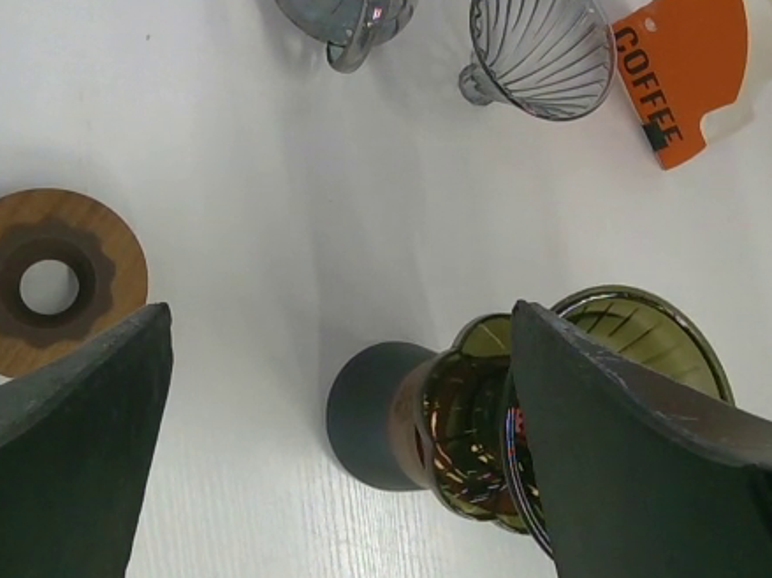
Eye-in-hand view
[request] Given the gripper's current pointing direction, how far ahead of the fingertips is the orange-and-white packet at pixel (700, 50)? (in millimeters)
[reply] Roughly 328 millimeters
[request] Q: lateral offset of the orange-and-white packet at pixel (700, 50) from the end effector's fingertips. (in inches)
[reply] 10.0 inches to the right
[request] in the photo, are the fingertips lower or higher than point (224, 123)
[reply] Lower
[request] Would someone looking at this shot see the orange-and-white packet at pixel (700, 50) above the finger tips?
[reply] Yes
